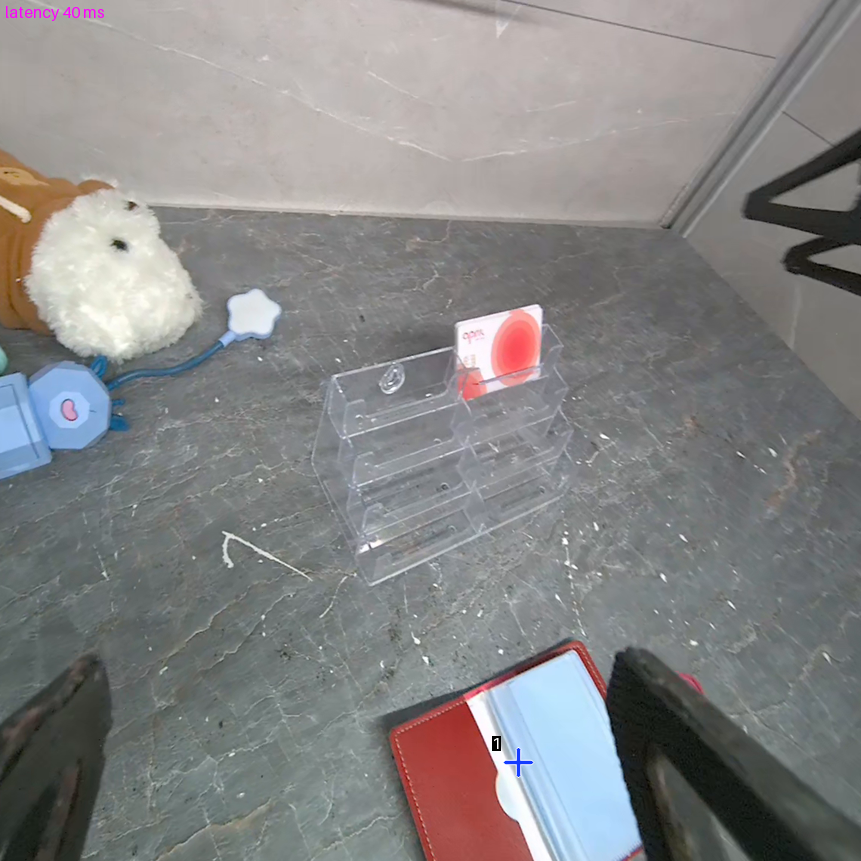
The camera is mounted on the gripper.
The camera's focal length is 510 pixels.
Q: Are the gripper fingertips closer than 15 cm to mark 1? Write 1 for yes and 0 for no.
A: 0
